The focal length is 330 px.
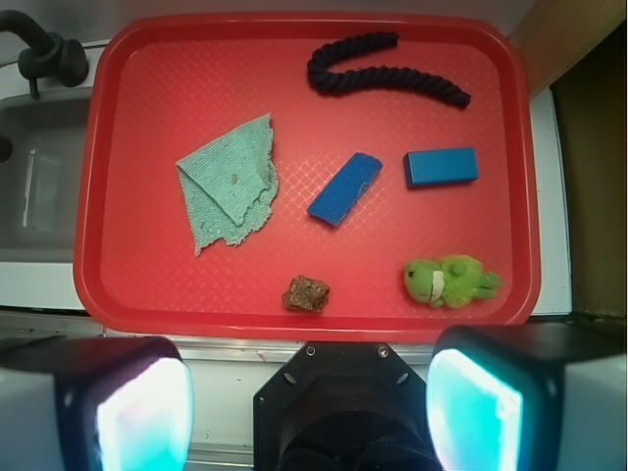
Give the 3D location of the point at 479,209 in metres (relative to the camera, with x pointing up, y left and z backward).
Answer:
(0.028, -0.166, -0.290)

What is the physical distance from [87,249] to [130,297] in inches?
2.40

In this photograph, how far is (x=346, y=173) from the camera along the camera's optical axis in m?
0.277

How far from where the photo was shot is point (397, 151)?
299 millimetres

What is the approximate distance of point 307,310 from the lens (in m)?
0.266

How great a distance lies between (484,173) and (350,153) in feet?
0.412

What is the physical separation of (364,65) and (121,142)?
0.252 meters

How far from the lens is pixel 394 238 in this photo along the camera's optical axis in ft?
0.955

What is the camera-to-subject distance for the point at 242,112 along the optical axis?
0.310 m

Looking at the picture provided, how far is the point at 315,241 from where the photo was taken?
0.294 m

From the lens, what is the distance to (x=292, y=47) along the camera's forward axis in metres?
0.315

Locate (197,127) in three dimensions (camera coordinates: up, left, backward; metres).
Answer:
(0.110, 0.097, -0.310)

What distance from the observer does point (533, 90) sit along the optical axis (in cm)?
28.5

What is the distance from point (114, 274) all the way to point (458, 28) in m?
0.409

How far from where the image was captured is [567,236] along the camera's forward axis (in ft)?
0.953

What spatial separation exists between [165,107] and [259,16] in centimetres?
12.9

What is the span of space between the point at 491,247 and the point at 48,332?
16.88 inches

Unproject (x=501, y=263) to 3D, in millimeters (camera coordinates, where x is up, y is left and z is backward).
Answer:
(-21, -184, -284)

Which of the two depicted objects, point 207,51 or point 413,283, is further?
point 207,51
